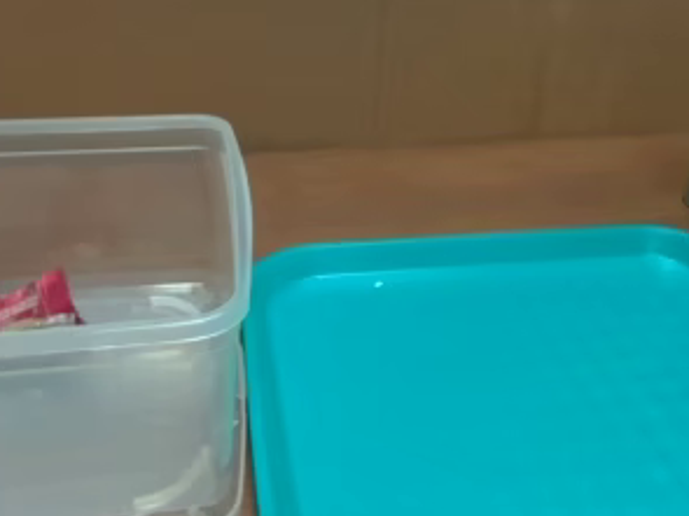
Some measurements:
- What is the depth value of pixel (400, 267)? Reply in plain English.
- Pixel (400, 267) sits 0.461 m from the camera.
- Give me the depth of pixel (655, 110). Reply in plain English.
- The z-distance from the camera to pixel (655, 110) is 0.672 m.
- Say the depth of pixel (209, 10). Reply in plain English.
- The distance from the camera to pixel (209, 10) comes out to 0.559 m.
